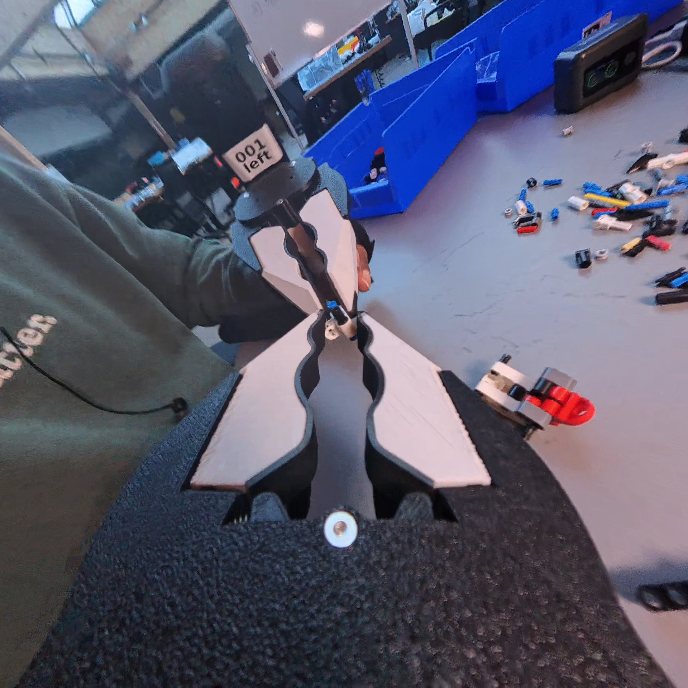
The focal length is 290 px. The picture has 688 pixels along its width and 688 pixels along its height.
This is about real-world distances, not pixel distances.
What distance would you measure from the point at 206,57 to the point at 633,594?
32.3 centimetres

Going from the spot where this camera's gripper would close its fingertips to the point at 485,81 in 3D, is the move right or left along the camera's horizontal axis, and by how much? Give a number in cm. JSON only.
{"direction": "right", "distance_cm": 21.8}

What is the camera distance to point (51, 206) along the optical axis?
0.869 feet

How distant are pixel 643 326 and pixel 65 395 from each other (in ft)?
1.236

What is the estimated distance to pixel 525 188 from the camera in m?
0.313

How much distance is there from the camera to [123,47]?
14.684 feet

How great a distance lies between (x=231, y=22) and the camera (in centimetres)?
373.7

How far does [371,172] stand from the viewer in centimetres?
54.6

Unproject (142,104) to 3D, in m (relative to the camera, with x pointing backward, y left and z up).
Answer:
(-4.821, 3.372, 4.001)

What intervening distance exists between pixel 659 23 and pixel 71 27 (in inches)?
286.70

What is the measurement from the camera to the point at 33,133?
402.2 centimetres

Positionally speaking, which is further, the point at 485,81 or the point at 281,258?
the point at 485,81

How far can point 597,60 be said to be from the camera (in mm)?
326

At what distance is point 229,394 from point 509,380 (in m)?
0.164

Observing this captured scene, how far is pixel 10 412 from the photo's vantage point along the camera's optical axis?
17.3cm

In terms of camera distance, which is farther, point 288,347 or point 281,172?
point 281,172

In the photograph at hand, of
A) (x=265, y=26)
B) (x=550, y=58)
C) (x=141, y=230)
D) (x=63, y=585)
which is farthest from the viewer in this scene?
(x=265, y=26)

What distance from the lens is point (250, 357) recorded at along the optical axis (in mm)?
359

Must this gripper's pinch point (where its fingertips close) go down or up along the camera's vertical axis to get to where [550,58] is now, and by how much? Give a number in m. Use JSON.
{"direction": "up", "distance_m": 0.400}

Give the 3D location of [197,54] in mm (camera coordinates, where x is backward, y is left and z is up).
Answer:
(-158, 80, 159)

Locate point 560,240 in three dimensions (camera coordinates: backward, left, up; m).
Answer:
(-0.244, -0.183, 0.087)

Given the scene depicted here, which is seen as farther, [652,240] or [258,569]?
[652,240]

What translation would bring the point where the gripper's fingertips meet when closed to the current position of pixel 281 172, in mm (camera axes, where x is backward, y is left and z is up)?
(-74, 49, 120)

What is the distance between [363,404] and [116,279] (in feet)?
0.887

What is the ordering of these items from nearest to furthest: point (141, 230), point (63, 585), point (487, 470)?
1. point (487, 470)
2. point (63, 585)
3. point (141, 230)

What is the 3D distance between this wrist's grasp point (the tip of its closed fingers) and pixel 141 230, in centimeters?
34.1

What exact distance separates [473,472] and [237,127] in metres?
0.239
